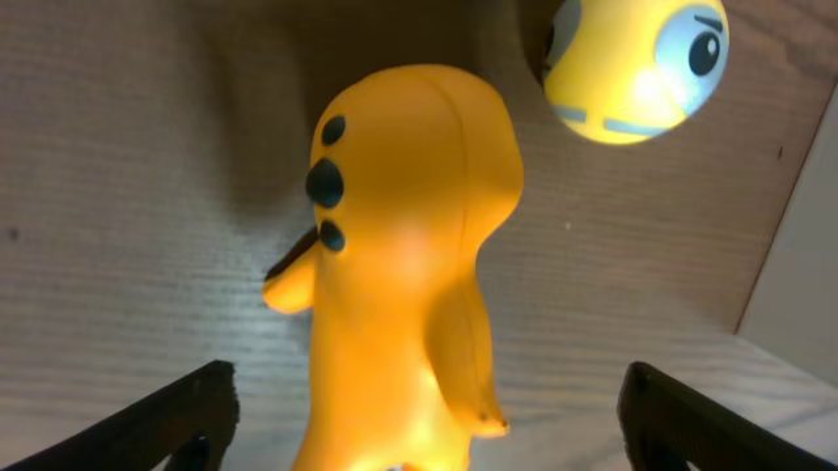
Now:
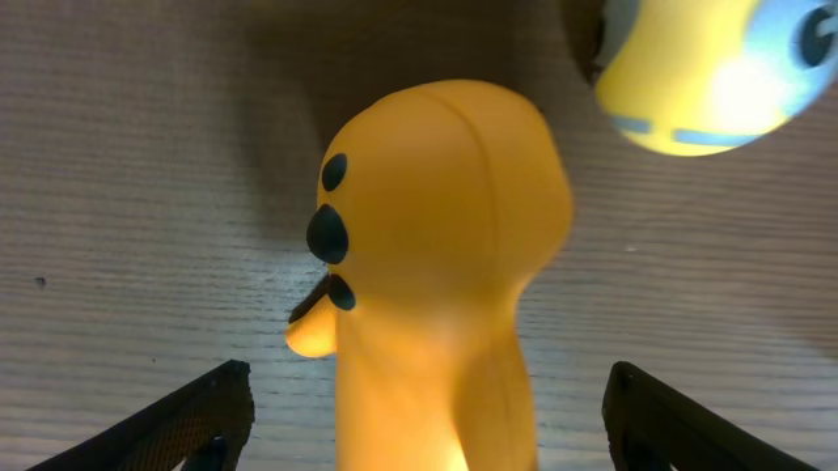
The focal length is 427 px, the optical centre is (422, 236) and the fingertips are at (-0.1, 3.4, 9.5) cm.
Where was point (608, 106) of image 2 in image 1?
[554, 98]
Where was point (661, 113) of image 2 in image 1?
[596, 104]
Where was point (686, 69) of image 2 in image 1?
[616, 70]
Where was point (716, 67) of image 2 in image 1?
[637, 70]
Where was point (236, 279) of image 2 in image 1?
[214, 239]
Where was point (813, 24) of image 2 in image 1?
[705, 42]
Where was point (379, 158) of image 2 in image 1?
[373, 119]
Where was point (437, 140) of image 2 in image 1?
[422, 107]
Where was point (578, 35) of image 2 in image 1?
[530, 40]
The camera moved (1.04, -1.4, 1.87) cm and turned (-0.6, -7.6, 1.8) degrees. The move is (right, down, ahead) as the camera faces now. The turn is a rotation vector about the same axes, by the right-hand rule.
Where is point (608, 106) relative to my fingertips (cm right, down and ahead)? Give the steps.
Same point in image 1: (554, 98)
Lens distortion: small
With the camera's turn undone = (554, 98) rotated by (0.6, 7.6, -1.8) degrees = (615, 81)
Shift in y = 81 − 106 = -25 px
Pixels from centre = 81 − 236 = -155 px
Depth = (focal length × move down − pixels from centre × move ahead) / shift = (427 × (-1.4) − (-155) × 1.87) / (-25) = (-597.8 − (-289.85)) / (-25) = -307.95 / (-25) = 12.3 cm
Right of the camera = (x − centre x) × depth / focal length = (608 − 422) × 12.3 / 427 = 5.4 cm
Down from the camera = (y − centre y) × depth / focal length = (106 − 236) × 12.3 / 427 = -3.7 cm
Offset = (right, down, depth) − fingertips = (5.4, -3.7, 12.3) − (-0.1, 3.4, 9.5) = (5.5, -7.1, 2.8) cm
Between the fingers? no
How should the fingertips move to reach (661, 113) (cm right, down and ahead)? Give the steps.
Same point in image 1: (596, 104)
Lens distortion: small
With the camera's turn undone = (596, 104) rotated by (0.6, 7.6, -1.8) degrees = (662, 83)
Shift in y = 83 − 113 = -30 px
Pixels from centre = 83 − 236 = -153 px
Depth = (focal length × move down − pixels from centre × move ahead) / shift = (427 × (-1.4) − (-153) × 1.87) / (-30) = (-597.8 − (-286.11)) / (-30) = -311.69 / (-30) = 10.4 cm
Right of the camera = (x − centre x) × depth / focal length = (661 − 422) × 10.4 / 427 = 5.8 cm
Down from the camera = (y − centre y) × depth / focal length = (113 − 236) × 10.4 / 427 = -3.0 cm
Offset = (right, down, depth) − fingertips = (5.8, -3.0, 10.4) − (-0.1, 3.4, 9.5) = (5.9, -6.4, 0.9) cm
Between the fingers? no
